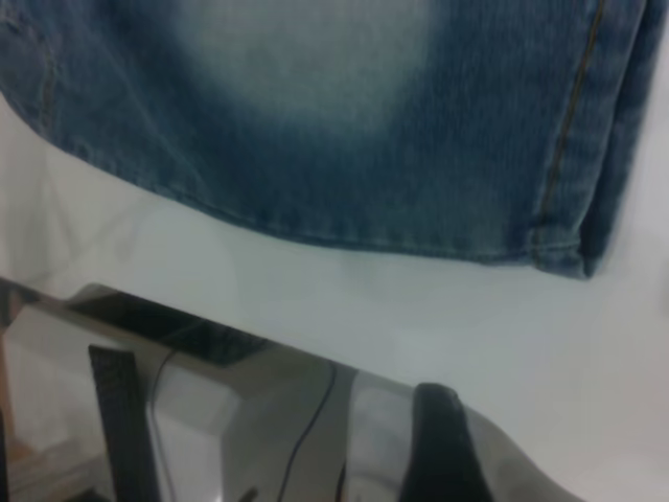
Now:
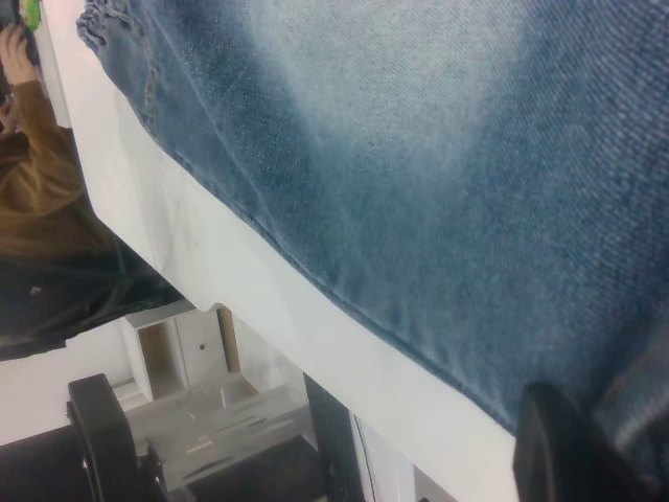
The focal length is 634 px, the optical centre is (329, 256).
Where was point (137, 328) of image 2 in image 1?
out of view
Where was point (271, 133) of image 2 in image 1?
[195, 113]
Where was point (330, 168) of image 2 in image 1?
[254, 135]
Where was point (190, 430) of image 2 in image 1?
out of view
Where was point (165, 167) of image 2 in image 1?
[32, 165]
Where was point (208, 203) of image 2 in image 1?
[92, 190]
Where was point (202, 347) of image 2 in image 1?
out of view
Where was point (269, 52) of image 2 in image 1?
[199, 51]
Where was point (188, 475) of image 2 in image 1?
out of view
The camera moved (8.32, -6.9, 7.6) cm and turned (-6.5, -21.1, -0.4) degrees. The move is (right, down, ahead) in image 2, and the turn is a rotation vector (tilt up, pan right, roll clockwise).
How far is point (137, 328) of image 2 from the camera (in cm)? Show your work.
Same point in image 1: out of view, so can't triangulate
Depth: about 337.4 cm
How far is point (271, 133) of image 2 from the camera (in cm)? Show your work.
Same point in image 1: (195, 113)
Lens distortion: small
Without the rotation = (195, 113) rotated by (6.5, 21.1, 0.4) degrees = (432, 36)
Shift in x = 432 - 271 = 161 px
Pixels from centre = 432 - 329 = 103 px
Depth = (focal length * move right - pixels from centre * move ahead) / shift = (634 * 8.32 - 103 * 7.6) / 161 = (5274.88 - 782.8) / 161 = 4492.08 / 161 = 27.9 cm
